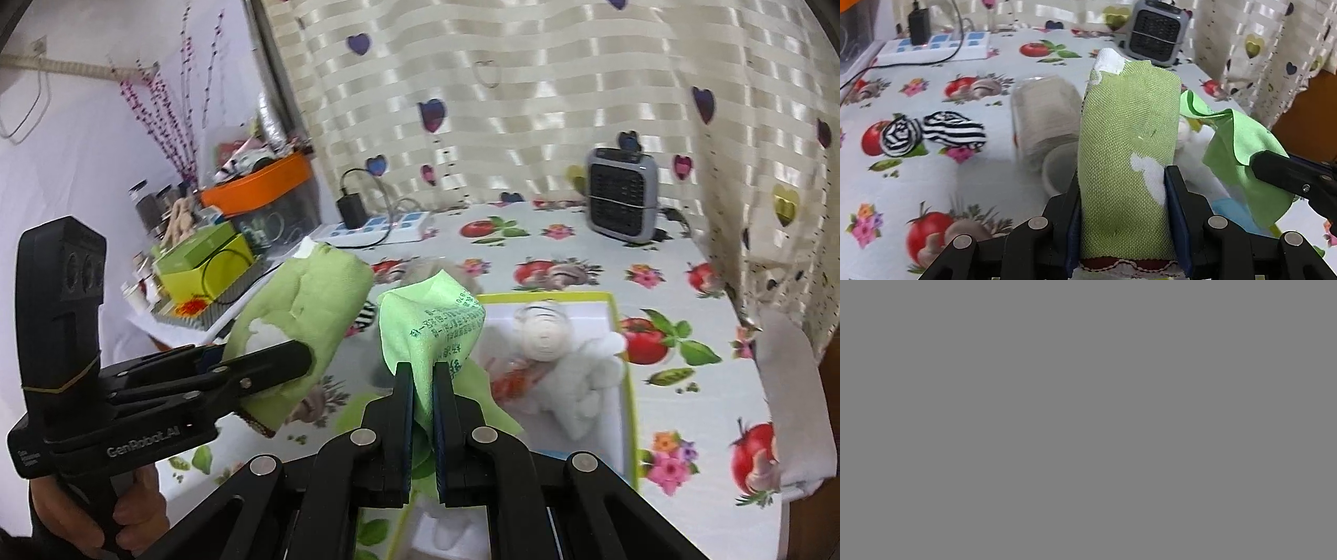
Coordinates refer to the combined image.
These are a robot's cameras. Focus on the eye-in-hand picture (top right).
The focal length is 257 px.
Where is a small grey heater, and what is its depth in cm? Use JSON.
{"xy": [1156, 32], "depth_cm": 51.6}
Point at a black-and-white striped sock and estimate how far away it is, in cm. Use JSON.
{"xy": [934, 135], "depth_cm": 26.7}
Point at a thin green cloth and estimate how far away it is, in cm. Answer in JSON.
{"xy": [1238, 149], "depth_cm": 15.8}
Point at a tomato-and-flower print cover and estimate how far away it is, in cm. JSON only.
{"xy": [917, 200], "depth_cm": 19.7}
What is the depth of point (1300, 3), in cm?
70.0
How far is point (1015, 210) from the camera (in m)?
0.233
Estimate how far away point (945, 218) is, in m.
0.196
